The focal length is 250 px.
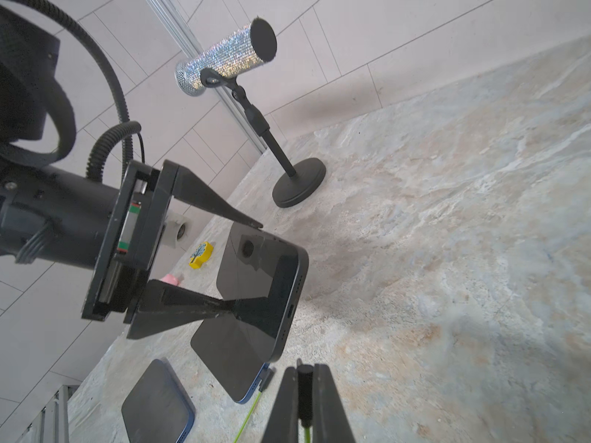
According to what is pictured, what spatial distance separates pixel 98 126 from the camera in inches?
22.42

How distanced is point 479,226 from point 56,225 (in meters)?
0.326

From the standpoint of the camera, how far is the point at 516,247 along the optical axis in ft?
0.638

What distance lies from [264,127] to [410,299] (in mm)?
324

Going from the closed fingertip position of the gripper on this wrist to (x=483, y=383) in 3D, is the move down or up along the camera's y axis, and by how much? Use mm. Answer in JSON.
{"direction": "down", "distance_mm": 43}

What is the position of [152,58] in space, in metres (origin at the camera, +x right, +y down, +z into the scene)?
(-0.340, -0.361, 0.629)

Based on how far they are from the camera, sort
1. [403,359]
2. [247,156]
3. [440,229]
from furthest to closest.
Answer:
[247,156] → [440,229] → [403,359]

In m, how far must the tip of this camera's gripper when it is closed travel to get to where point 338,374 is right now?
0.143

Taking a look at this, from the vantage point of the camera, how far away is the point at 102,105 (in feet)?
1.882

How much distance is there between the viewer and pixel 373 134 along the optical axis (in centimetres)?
44.7

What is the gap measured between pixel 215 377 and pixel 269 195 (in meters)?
0.339

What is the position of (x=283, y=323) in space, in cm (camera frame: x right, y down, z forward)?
(-0.7, 6.2, 15.7)

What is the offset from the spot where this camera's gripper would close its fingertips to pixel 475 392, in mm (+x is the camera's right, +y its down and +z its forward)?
(114, 49, 60)

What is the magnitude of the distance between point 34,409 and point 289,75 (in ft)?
2.773

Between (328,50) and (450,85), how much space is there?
0.233 meters

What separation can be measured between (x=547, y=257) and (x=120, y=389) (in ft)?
1.867

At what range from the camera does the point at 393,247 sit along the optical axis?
0.265 m

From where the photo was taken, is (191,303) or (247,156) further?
(247,156)

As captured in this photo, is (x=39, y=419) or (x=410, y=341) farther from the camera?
(x=39, y=419)

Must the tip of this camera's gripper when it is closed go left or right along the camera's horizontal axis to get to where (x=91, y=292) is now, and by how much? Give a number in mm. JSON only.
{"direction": "left", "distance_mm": 134}

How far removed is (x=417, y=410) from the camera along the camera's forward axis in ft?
0.537

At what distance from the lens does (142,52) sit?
0.615m

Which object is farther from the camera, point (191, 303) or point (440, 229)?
point (440, 229)

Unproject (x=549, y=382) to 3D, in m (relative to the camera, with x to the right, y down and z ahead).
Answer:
(0.151, 0.089, 0.137)

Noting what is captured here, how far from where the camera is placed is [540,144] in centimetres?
24.2

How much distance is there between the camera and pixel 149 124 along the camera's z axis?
24.75 inches

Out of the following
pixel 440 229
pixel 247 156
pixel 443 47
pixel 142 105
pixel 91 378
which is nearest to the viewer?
pixel 440 229
